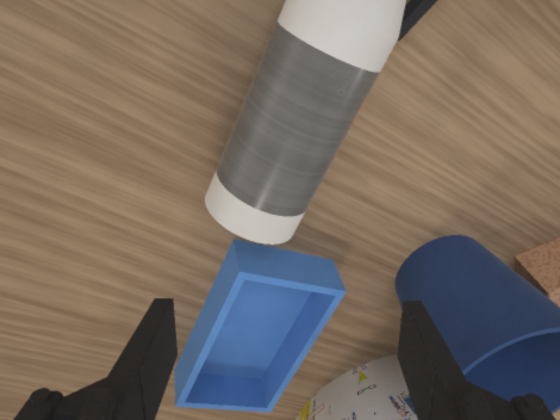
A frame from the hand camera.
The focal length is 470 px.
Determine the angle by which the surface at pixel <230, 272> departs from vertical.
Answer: 1 degree
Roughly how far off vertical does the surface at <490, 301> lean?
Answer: 9 degrees
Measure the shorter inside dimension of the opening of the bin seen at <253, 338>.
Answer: 5.2 centimetres
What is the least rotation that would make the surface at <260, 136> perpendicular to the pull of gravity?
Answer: 47 degrees
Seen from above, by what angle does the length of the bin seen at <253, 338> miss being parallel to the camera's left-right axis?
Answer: 67 degrees
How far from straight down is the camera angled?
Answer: 37 degrees
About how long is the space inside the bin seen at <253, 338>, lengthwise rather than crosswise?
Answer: 9.7 centimetres
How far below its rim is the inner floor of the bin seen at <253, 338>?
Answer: 2.1 centimetres
